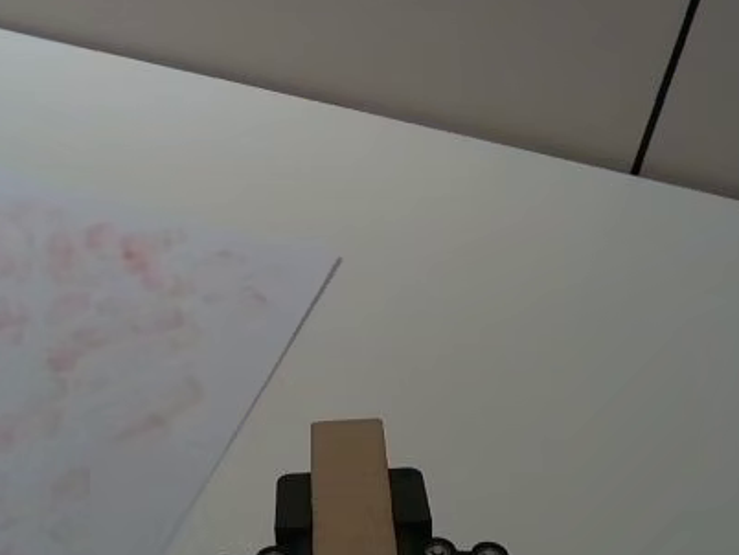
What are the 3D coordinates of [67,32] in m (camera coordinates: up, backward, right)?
(0.171, -0.496, -0.210)

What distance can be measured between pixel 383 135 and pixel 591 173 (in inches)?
4.61

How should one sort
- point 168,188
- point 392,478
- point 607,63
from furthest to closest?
point 607,63 → point 168,188 → point 392,478

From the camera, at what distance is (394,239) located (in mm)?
346

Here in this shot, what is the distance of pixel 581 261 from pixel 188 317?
0.597ft

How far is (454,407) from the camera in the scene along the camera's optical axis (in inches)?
10.49

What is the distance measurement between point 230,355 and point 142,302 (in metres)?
0.049

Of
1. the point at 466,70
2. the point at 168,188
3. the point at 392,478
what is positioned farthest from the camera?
the point at 466,70

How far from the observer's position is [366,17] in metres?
0.422

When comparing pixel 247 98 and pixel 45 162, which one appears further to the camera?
pixel 247 98

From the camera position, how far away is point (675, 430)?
26.6 centimetres

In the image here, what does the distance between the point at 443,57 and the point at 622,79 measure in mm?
97

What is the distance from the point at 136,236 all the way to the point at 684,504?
0.248m

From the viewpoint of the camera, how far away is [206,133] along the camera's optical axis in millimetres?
409

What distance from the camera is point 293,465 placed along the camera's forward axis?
23.8 cm

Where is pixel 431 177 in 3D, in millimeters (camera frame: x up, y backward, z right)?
(53, -392, 32)

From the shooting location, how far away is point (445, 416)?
0.859ft

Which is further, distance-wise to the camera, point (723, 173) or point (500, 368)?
point (723, 173)

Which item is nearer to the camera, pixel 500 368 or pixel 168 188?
pixel 500 368

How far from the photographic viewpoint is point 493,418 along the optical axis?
264 mm

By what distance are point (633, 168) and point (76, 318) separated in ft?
1.020

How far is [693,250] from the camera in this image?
358mm

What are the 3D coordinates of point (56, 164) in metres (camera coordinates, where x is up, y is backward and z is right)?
(0.059, -0.373, -0.164)
